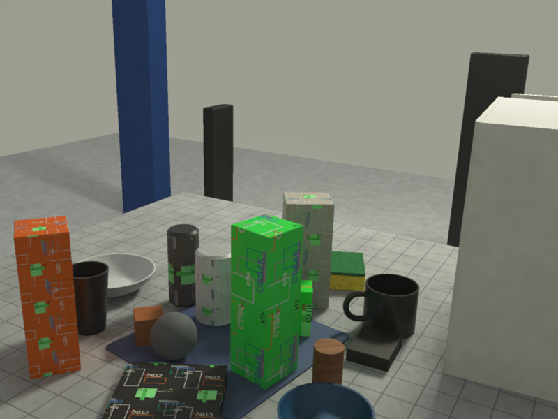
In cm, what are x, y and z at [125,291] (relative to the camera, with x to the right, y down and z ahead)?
(-26.2, 14.0, 100.6)

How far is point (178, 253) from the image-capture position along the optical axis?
3.163 ft

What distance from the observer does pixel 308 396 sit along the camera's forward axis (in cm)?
74.9

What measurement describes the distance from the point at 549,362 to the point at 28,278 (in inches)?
26.93

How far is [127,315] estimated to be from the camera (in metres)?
0.970

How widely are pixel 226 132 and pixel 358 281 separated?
123.6 centimetres

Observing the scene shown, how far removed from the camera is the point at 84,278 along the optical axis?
0.867m

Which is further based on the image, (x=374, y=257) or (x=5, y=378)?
(x=374, y=257)

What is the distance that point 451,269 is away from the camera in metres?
1.193

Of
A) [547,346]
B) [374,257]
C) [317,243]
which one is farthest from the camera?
[374,257]

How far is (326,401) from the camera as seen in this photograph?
0.749 m

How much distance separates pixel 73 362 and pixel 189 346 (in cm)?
15.9

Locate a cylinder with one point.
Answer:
[328, 361]

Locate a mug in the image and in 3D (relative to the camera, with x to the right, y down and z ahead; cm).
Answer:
(387,306), at (16.7, 15.0, 90.4)

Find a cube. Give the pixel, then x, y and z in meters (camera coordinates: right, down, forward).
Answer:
[145, 323], at (-0.197, 0.168, 0.868)

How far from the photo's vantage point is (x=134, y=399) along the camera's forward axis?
28.43 inches

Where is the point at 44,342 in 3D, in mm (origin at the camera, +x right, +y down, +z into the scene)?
(-314, 178, 786)

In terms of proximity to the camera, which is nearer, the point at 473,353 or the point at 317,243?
the point at 473,353

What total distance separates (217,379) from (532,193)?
462mm

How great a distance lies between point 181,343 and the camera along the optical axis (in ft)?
2.672

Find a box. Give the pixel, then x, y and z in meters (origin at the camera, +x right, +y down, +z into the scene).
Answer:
(374, 348), at (0.140, 0.202, 0.857)
